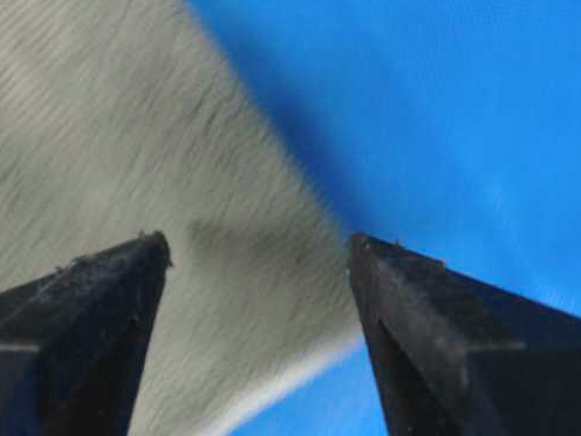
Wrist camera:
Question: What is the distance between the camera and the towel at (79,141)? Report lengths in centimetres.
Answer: 17.4cm

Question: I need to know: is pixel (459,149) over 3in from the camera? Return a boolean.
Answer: True

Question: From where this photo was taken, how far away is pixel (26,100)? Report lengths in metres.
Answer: 0.173m

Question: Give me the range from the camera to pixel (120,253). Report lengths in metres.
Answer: 0.135m

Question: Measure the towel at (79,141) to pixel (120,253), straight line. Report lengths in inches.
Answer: 1.9in

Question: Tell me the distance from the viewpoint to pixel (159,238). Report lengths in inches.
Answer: 5.8in

